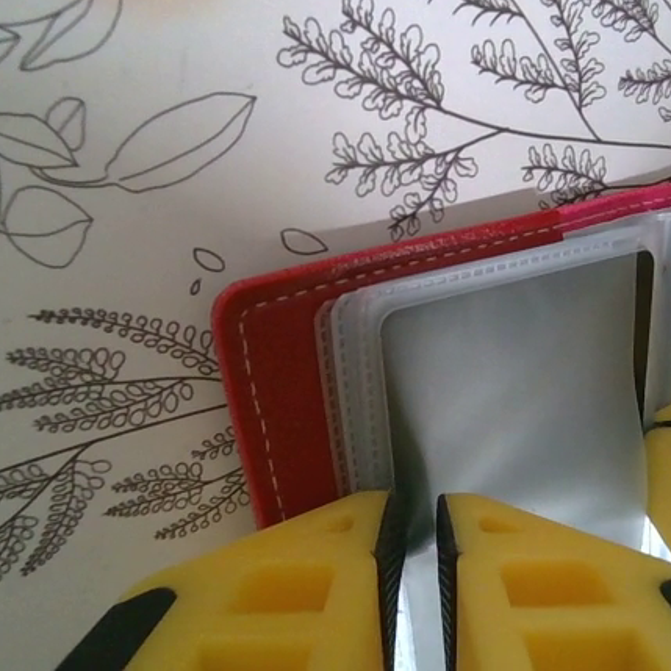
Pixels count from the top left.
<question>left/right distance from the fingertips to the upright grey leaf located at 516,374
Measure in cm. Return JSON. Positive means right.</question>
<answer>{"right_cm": 1.7}</answer>
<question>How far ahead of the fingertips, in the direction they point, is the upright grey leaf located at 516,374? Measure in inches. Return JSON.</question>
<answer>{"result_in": 0.7}</answer>
